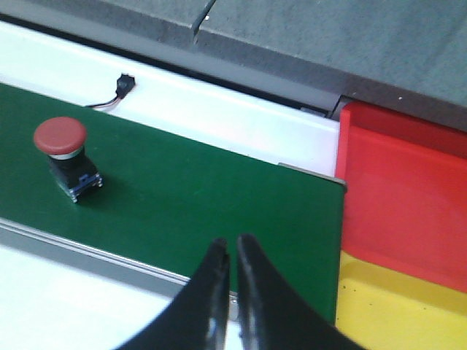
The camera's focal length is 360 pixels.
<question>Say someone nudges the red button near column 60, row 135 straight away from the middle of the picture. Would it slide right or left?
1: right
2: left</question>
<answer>2</answer>
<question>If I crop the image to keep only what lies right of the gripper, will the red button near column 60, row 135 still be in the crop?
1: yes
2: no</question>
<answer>2</answer>
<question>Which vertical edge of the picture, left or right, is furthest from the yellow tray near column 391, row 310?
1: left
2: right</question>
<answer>1</answer>
